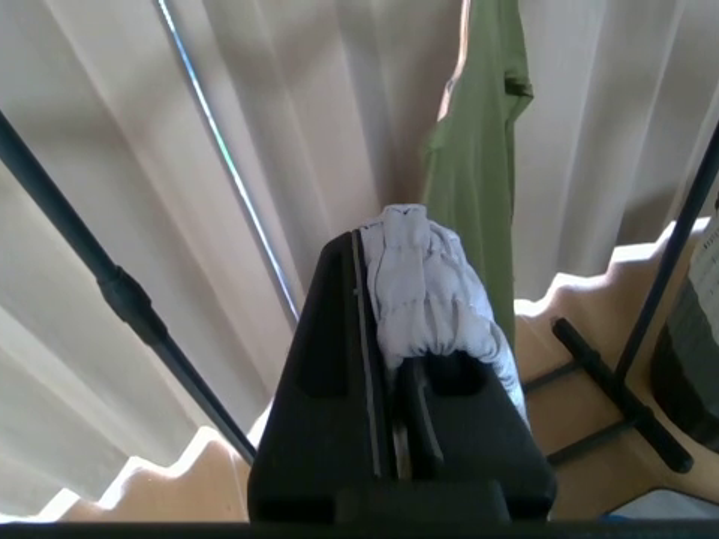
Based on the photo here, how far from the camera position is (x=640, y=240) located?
4.393ft

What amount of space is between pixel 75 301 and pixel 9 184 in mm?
224

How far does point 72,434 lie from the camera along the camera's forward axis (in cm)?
103.5

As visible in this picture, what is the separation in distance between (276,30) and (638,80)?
68.4 centimetres

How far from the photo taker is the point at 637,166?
1.110 m

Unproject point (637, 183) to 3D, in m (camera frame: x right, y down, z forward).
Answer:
(0.633, -0.198, 1.160)

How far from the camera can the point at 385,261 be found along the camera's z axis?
0.108m

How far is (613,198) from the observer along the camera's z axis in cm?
113.3

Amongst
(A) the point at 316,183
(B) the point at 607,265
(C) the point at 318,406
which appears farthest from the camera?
(B) the point at 607,265

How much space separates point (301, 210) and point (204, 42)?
30.3 centimetres

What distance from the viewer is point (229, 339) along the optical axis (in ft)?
3.297

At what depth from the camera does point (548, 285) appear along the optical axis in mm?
1289

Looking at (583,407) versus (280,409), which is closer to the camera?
(280,409)

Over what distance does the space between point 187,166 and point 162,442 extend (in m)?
0.722

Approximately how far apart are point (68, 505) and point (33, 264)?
784mm

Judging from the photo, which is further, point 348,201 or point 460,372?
point 348,201

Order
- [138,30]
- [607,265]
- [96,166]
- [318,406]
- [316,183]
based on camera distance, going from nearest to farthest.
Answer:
[318,406], [138,30], [96,166], [316,183], [607,265]

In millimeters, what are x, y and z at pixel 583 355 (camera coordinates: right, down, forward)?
(524, 202, 1187)

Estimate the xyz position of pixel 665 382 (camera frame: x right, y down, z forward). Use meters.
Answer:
(0.638, 0.236, 1.061)

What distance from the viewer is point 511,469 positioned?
0.073m

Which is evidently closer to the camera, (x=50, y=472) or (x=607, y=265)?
(x=50, y=472)

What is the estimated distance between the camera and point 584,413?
1.119m

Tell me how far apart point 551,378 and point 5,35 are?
1.175 metres
